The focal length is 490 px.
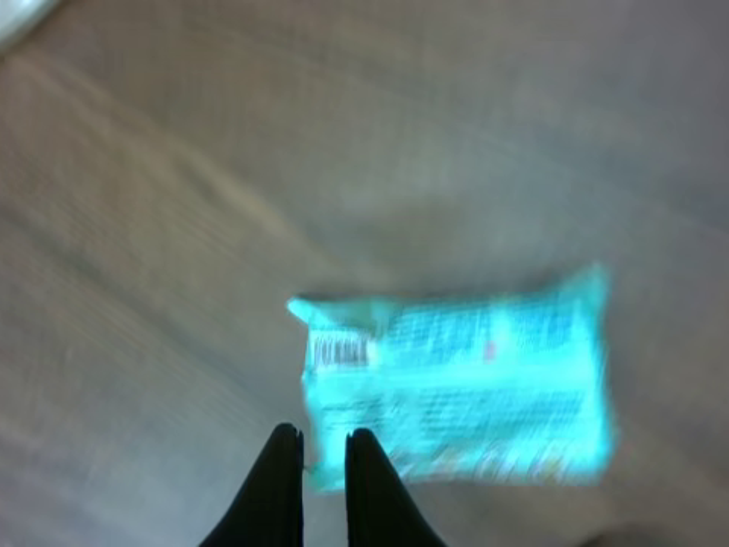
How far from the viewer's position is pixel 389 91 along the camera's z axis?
0.714 ft

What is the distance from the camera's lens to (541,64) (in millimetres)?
211

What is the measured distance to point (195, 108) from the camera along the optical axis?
227 mm

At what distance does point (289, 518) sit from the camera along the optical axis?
0.066 metres

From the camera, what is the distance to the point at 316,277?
0.222 metres

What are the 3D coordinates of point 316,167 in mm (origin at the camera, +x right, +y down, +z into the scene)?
(-22, -48, 221)

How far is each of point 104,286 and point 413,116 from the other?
16.7cm

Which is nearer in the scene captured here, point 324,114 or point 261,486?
point 261,486

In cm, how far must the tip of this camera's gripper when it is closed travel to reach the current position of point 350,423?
12.6

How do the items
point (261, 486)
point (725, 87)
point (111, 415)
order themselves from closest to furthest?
point (261, 486) → point (725, 87) → point (111, 415)

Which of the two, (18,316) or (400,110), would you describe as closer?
(400,110)

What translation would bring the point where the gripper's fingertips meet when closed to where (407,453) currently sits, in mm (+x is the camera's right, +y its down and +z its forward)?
(23, 44, 120)

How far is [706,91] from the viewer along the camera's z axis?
8.07 inches

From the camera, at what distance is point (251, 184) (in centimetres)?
22.4

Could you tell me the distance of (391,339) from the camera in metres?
0.215

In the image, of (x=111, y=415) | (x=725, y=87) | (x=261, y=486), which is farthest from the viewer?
(x=111, y=415)

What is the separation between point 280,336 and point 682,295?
17.1 cm

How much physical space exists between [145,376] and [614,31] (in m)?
0.259

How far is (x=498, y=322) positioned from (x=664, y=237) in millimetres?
76

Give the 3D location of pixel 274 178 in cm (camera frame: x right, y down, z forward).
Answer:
(-4.1, -4.3, 22.3)

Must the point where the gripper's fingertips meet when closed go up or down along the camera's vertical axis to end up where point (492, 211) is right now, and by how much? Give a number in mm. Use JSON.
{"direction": "up", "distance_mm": 61}

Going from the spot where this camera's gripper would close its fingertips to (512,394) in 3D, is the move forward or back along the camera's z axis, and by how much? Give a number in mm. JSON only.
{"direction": "forward", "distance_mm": 112}

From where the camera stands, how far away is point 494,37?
21.3cm

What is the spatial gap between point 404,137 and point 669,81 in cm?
11.0

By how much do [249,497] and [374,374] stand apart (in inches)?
5.91

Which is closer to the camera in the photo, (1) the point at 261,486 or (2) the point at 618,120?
(1) the point at 261,486

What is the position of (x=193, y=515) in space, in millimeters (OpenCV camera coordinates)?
(-82, 116, 230)
